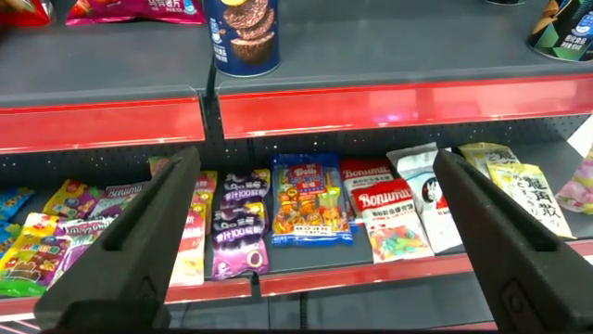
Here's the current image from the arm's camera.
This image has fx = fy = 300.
Between the spot at pixel (352, 311) and the spot at pixel (217, 286), the one more in the foreground is the spot at pixel (217, 286).
The spot at pixel (119, 94) has a depth from the camera of 27 cm.
The distance between the lens and the spot at pixel (487, 138) is 82 cm.
